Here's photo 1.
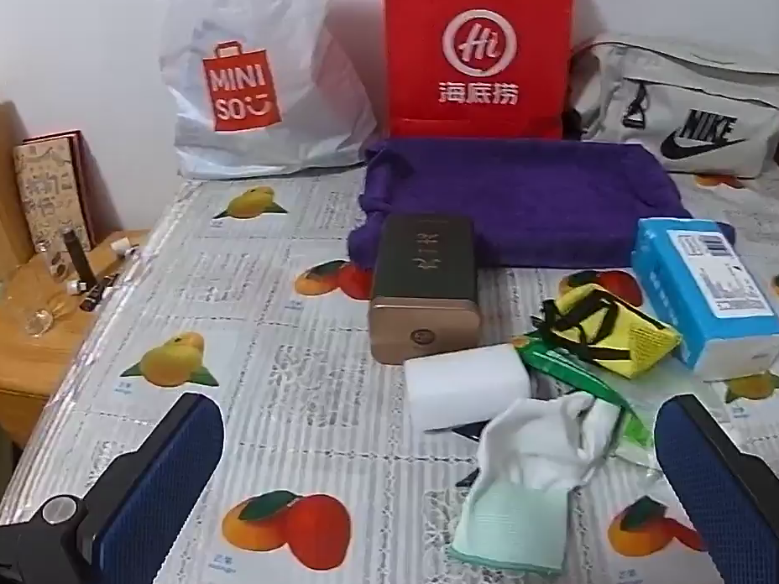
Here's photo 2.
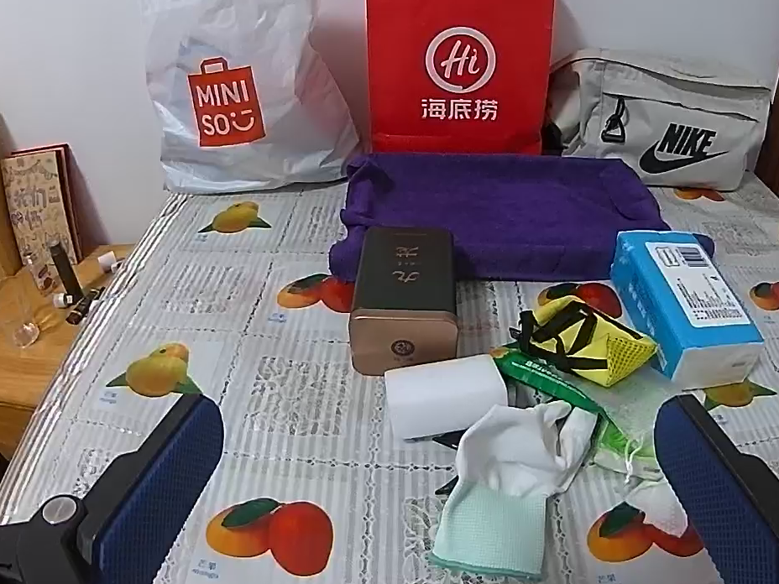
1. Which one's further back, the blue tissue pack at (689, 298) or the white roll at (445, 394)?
blue tissue pack
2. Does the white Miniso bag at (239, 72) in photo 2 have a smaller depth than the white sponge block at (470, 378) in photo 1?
no
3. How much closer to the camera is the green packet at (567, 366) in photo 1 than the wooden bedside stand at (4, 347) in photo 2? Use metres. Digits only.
0.216
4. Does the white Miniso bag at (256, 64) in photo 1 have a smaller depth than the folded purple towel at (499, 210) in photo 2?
yes
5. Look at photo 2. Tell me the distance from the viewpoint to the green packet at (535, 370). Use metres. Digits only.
0.378
